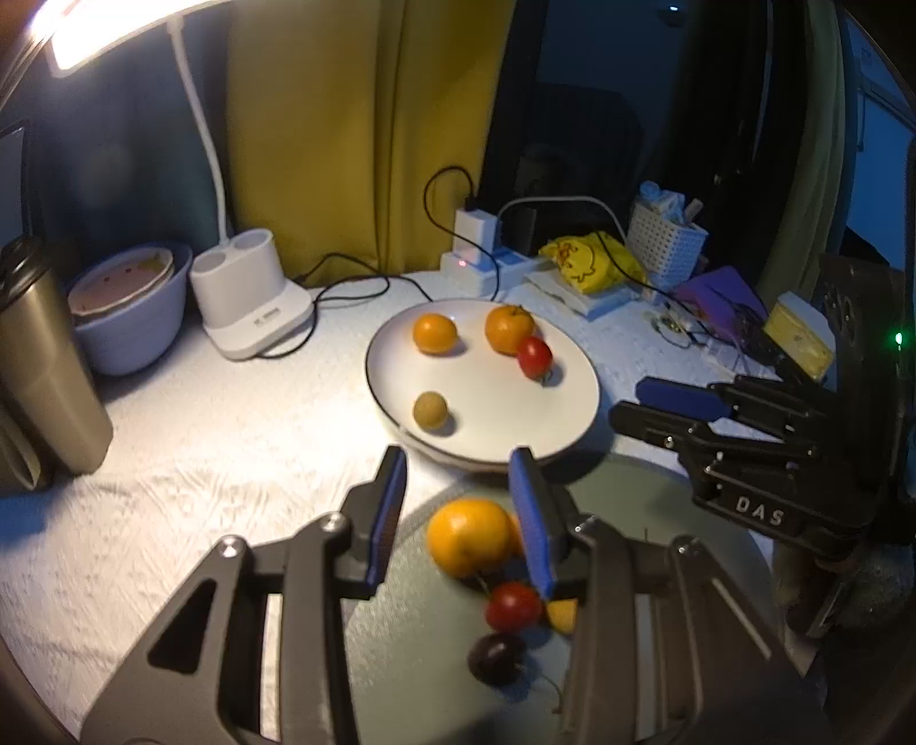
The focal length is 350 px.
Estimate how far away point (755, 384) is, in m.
0.144
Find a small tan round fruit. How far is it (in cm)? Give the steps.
Pixel: (430, 410)
Opposite edges: (430, 391), (430, 430)
Size in pixels = 430 - 391 = 39 px
Actual size ≈ 2.5 cm
Distance = focal length × actual size / size in pixels = 350 × 2.5 / 39 = 22.4 cm
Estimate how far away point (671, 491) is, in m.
0.214
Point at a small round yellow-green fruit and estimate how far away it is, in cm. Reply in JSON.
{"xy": [561, 611], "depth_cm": 13.5}
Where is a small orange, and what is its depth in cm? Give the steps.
Pixel: (434, 332)
Opposite edges: (412, 334), (457, 334)
Size in pixels = 457 - 412 = 45 px
Actual size ≈ 3.6 cm
Distance = focal length × actual size / size in pixels = 350 × 3.6 / 45 = 28.0 cm
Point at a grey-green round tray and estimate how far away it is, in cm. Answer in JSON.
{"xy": [408, 640], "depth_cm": 13.4}
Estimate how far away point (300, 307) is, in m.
0.298
